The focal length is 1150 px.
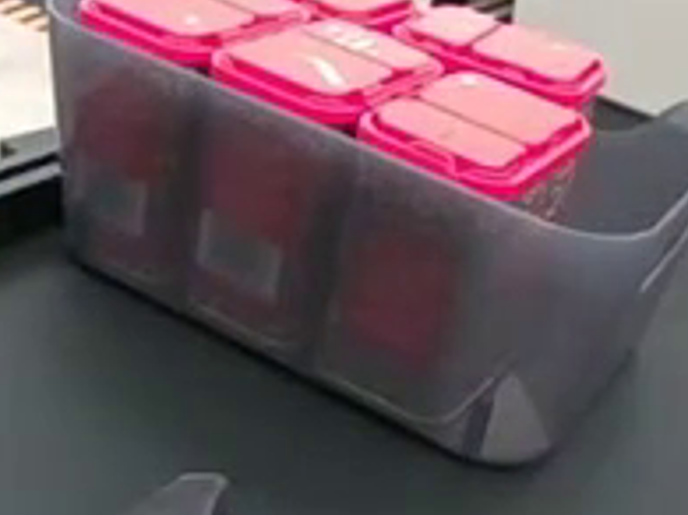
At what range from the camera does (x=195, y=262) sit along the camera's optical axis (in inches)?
13.49

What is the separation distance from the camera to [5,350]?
1.082 ft

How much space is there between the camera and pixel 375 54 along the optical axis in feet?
1.114

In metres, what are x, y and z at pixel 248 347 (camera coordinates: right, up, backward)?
(-0.029, -0.028, -0.352)

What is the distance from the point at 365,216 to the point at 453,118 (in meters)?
0.037

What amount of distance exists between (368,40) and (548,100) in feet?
0.190

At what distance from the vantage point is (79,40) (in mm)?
333

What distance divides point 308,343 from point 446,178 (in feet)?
0.242

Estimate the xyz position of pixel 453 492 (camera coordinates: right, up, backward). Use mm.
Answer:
(30, -65, -311)

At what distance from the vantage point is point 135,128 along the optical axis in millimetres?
334

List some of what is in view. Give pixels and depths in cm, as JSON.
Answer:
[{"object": "grey bin", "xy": [612, 280], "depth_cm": 28.7}]

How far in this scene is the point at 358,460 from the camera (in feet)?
1.037

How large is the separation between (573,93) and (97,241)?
0.510 feet

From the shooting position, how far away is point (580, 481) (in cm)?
32.5

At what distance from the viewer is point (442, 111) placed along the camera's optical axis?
0.313 meters
